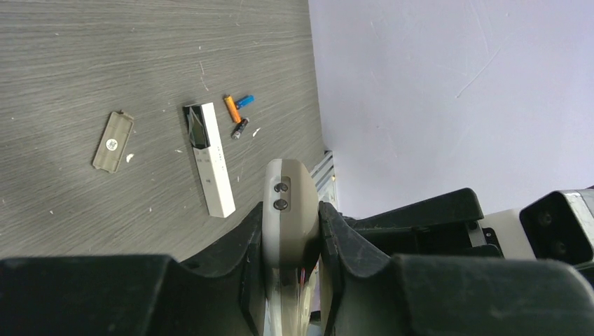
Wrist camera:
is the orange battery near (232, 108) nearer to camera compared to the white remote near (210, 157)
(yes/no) No
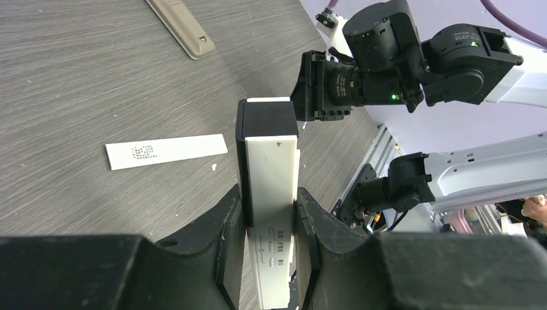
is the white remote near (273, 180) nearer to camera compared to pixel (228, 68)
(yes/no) Yes
